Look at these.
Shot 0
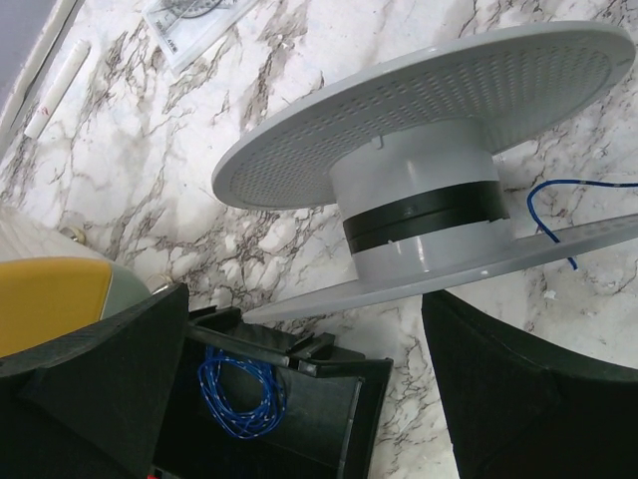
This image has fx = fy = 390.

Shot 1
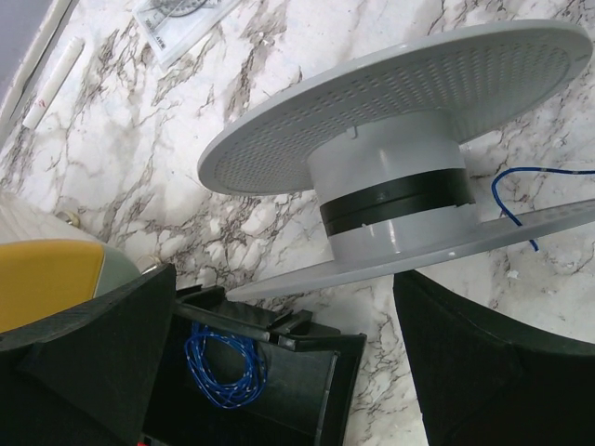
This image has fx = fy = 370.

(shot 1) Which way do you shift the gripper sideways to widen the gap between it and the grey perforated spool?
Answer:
left
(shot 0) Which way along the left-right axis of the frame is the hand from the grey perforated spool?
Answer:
left
